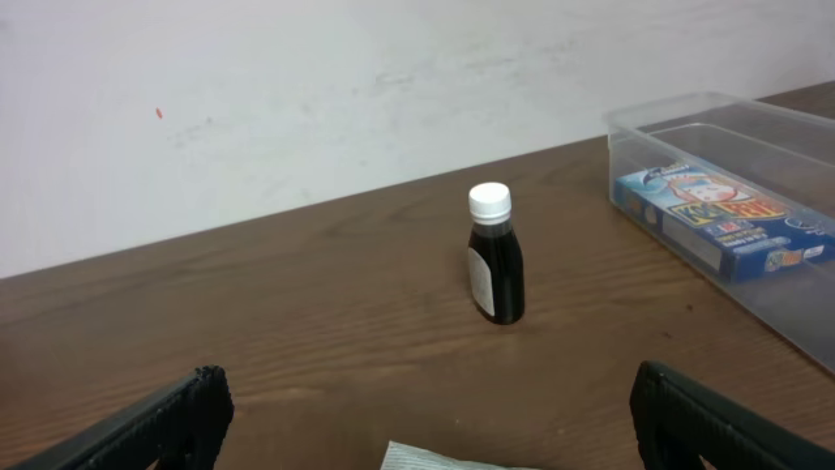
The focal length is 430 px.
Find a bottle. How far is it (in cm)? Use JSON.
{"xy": [497, 276], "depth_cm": 31.9}
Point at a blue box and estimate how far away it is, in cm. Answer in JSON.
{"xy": [740, 235], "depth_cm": 30.8}
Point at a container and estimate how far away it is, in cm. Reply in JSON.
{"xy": [723, 154], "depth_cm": 43.3}
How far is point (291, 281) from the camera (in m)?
0.453
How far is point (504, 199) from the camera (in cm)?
29.9
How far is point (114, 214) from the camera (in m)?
0.569
